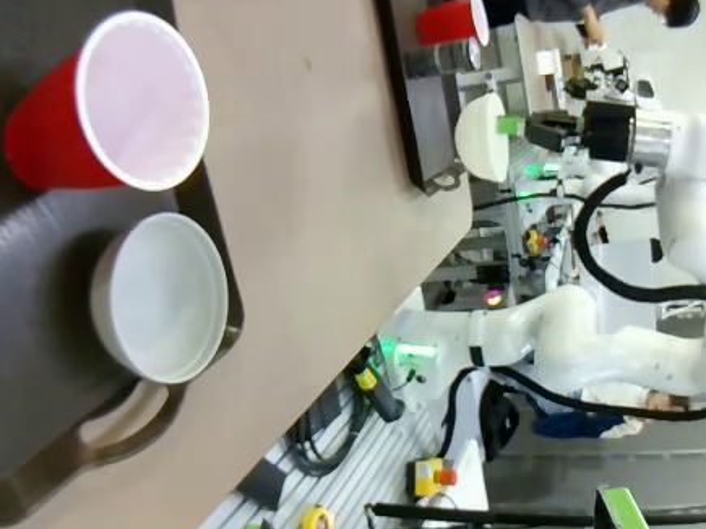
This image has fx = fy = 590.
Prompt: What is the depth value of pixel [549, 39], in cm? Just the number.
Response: 271.3

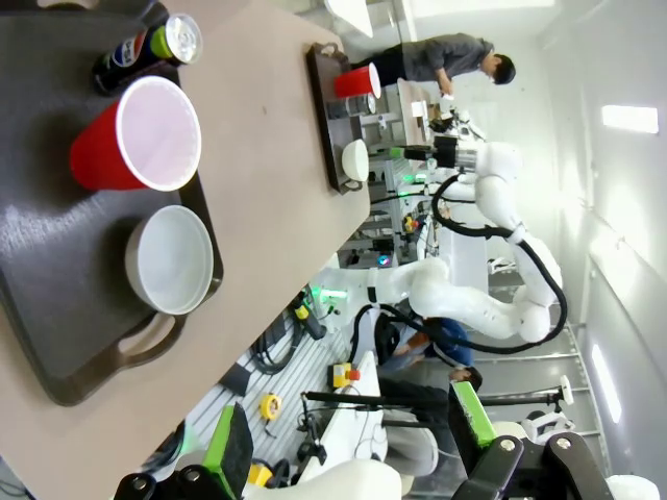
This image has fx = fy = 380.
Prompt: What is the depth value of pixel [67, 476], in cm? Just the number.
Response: 25.2

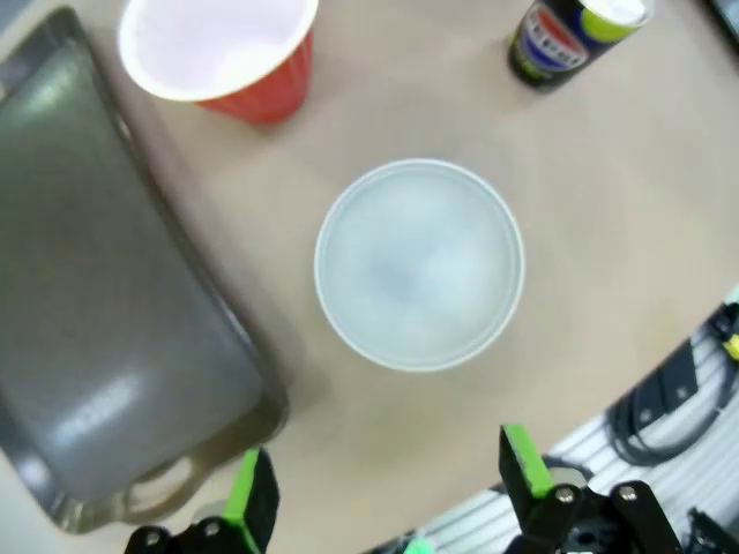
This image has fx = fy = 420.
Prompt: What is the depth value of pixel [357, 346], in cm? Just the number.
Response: 22.0

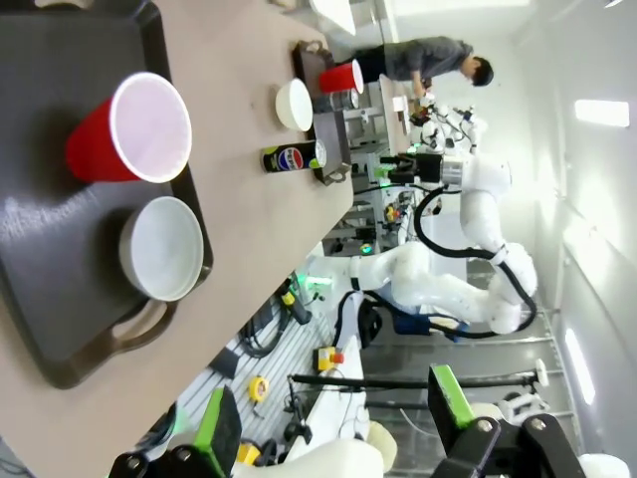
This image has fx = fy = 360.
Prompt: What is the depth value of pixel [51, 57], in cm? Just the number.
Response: 25.4

